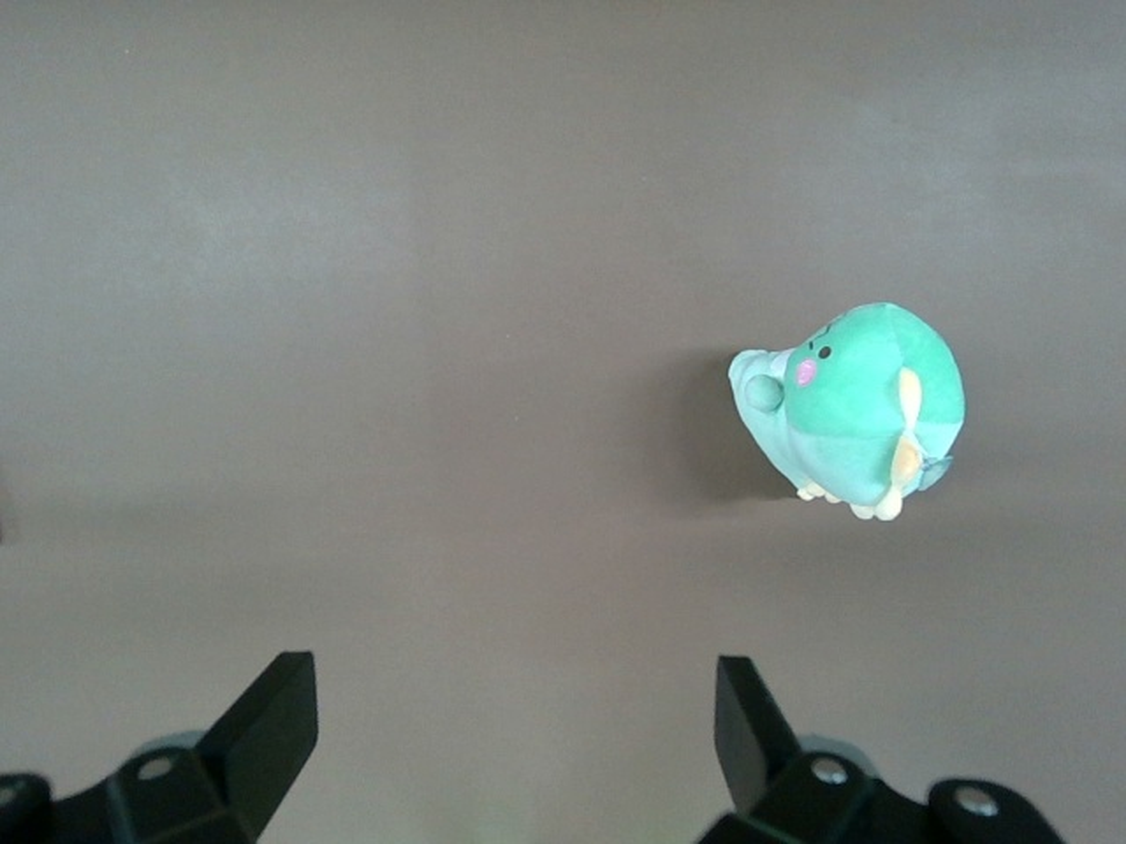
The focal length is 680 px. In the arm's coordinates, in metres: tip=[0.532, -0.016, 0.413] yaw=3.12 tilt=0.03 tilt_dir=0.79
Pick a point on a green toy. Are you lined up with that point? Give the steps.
Green toy: at (854, 412)
Going straight down, the gripper lands at: (561, 425)
Offset right in the image: about 0.176 m
Offset up in the image: about 0.031 m
Image right, in the arm's axes = (cos(yaw), sin(yaw)) = (cos(3.12), sin(3.12)) = (-1.000, 0.022)
Image up, in the arm's axes = (-sin(yaw), cos(yaw)) = (-0.022, -1.000)
Move = offset right * image right + offset up * image up = 0.176 * (-1.000, 0.022) + 0.031 * (-0.022, -1.000) = (-0.177, -0.027) m
Target = tip + move = (0.532, -0.016) + (-0.177, -0.027) = (0.355, -0.043) m
Distance to move = sqrt((-0.177)^2 + (-0.027)^2) = 0.179 m
Lined up (within 0.02 m)? 0.179 >= 0.02, so no
